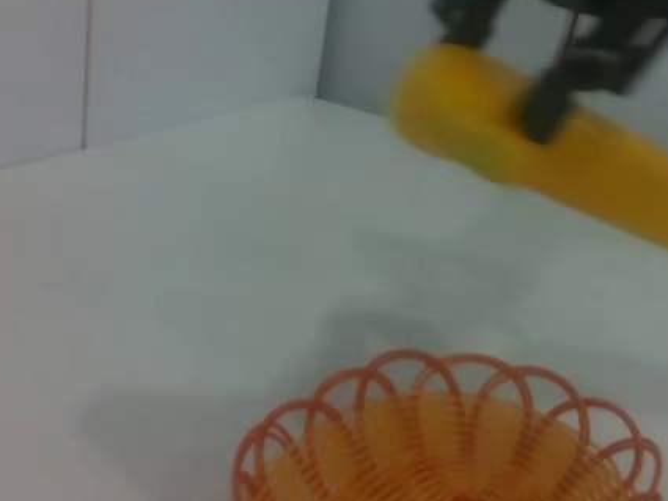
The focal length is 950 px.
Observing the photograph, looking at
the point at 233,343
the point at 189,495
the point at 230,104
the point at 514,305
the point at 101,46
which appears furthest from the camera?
the point at 230,104

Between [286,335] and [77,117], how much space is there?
1.013ft

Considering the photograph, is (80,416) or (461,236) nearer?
(80,416)

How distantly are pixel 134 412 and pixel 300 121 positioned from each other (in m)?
0.546

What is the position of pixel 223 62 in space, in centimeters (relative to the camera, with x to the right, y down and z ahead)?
(-10.1, -17.3, 87.9)

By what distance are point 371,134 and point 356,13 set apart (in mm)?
207

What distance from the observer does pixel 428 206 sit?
0.735 m

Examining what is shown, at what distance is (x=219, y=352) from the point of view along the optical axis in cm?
47.0

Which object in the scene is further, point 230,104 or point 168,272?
point 230,104

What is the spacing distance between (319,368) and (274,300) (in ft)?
0.254

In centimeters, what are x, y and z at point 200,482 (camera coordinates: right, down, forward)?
(-5.2, 9.0, 37.0)

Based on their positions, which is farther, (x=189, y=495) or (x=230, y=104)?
(x=230, y=104)

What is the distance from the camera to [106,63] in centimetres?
72.9

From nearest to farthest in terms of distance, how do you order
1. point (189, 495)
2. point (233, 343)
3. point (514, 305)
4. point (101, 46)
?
point (189, 495), point (233, 343), point (514, 305), point (101, 46)

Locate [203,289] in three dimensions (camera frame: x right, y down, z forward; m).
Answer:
(-0.073, 0.022, 0.536)

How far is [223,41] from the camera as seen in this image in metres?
0.870

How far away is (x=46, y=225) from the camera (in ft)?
1.930

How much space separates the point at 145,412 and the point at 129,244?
18.9 cm

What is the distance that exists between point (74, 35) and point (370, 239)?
0.850 feet

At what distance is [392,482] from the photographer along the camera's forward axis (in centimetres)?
36.5

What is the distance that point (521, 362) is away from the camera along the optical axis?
1.675 feet

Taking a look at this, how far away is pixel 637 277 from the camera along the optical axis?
0.661 metres

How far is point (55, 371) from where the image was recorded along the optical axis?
431mm
